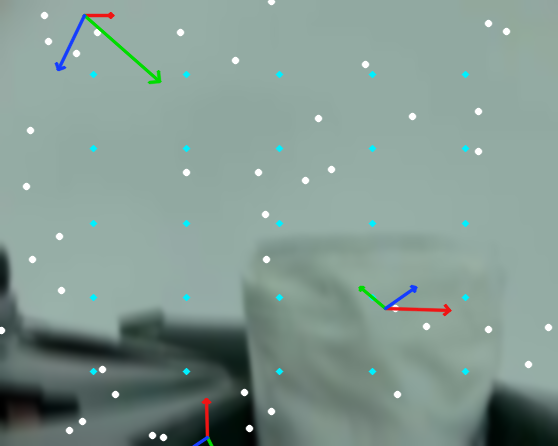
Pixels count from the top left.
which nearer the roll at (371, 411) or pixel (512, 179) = roll at (371, 411)
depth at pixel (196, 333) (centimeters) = 27.3
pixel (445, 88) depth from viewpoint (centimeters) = 35.6
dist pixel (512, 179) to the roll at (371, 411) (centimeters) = 41.5
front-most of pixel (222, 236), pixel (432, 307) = pixel (432, 307)
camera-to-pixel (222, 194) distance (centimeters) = 39.6
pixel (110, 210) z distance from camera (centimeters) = 43.1
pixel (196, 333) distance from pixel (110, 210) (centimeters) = 26.6
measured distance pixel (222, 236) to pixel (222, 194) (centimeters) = 5.8
